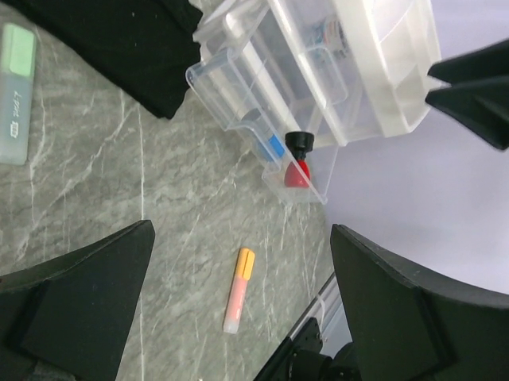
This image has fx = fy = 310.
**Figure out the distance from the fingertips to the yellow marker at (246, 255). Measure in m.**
The gap is 0.314 metres.

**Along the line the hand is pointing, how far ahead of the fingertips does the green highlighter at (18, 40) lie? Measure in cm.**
17.5 centimetres along the approach axis.

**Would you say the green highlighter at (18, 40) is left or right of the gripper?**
left

